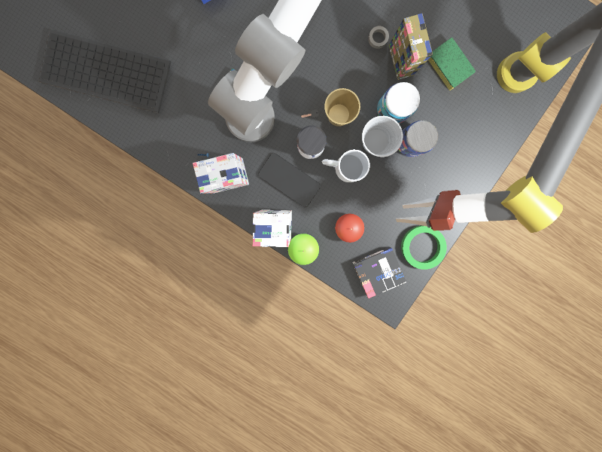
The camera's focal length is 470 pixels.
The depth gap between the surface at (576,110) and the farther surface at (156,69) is 36.4 cm.
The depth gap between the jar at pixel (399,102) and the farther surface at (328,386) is 92.3 cm.
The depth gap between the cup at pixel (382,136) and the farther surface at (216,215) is 75.6 cm.
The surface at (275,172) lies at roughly 115.4 cm from the camera.
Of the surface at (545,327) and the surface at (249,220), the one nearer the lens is the surface at (249,220).
